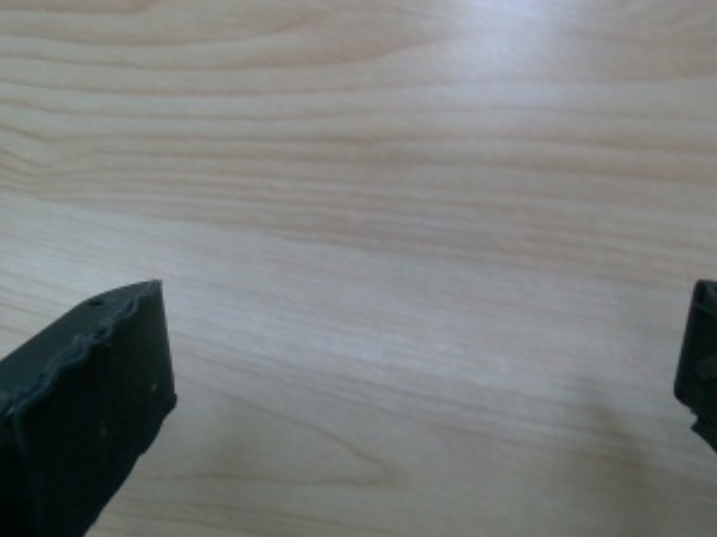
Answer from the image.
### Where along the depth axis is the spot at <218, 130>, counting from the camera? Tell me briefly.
Somewhere near 14.6 centimetres.

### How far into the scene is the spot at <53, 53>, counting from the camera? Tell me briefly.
16.3 centimetres, roughly.

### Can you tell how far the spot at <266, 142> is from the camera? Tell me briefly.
It's 14.4 centimetres away.

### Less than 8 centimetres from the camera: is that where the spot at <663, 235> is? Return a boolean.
False

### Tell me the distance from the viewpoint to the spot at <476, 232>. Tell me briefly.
Approximately 12.8 centimetres.

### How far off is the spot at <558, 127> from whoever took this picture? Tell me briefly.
About 14.2 centimetres.

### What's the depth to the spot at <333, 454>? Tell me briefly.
Close to 10.7 centimetres.

